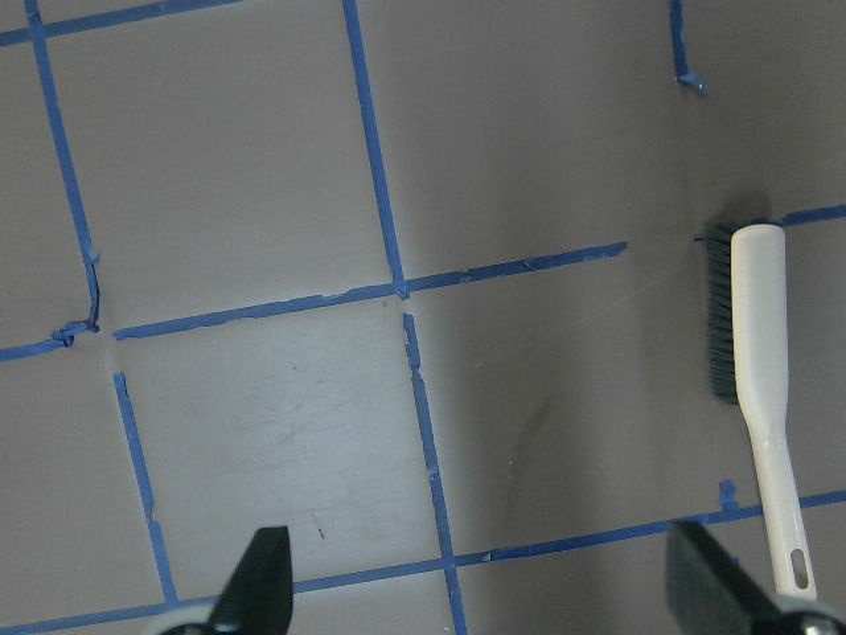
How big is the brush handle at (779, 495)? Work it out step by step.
Physical size ≈ 13.1 cm
Opposite edges: (769, 435), (797, 597)
Apparent size = √((797 − 769)² + (597 − 435)²) = 164 px
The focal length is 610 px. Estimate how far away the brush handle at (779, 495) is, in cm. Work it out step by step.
Depth = focal length × physical size ÷ apparent size = 610 × 13.1 ÷ 164 = 48.7 cm
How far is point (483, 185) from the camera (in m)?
0.486
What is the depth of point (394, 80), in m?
0.475
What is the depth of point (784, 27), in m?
0.471
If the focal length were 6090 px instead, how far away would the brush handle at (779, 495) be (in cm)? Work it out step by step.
Depth = focal length × physical size ÷ apparent size = 6090 × 13.1 ÷ 164 = 486.5 cm
